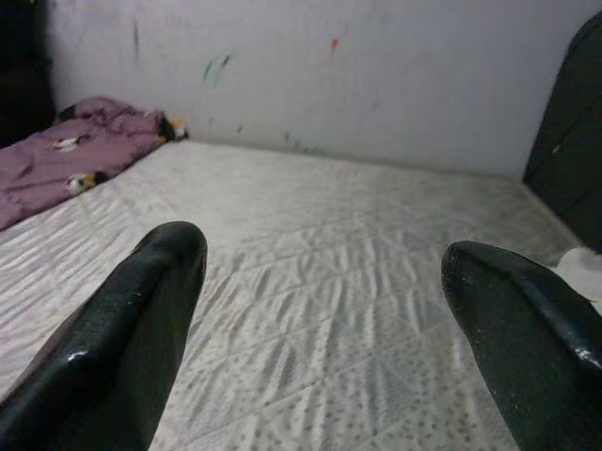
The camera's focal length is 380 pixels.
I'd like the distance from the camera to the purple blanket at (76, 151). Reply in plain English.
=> Somewhere near 122.0 cm.
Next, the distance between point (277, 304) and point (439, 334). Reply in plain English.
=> Somewhere around 28.0 cm.
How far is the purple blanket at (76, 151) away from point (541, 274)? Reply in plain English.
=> They're about 140.2 cm apart.
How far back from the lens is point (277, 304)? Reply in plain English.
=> Around 67.5 cm.
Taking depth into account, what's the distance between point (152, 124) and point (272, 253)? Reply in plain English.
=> Close to 86.5 cm.
